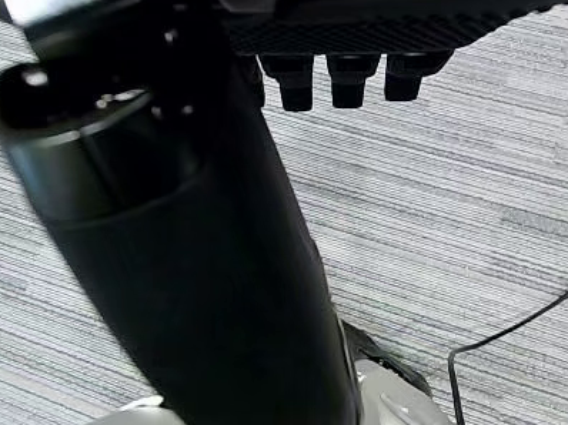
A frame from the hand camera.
**Please report the distance between the lens and the surface at (123, 365).
1: 3002 millimetres 2: 6524 millimetres 3: 636 millimetres 4: 1382 millimetres**
3

**Please report the distance between the lens and the surface at (27, 412).
1: 648 millimetres 2: 1331 millimetres**
1

**Please report the distance between the lens and the surface at (470, 224).
1: 268 millimetres 2: 123 millimetres 3: 584 millimetres**
3

**Please report the distance between the lens and the surface at (498, 321).
1: 564 millimetres 2: 1198 millimetres**
1

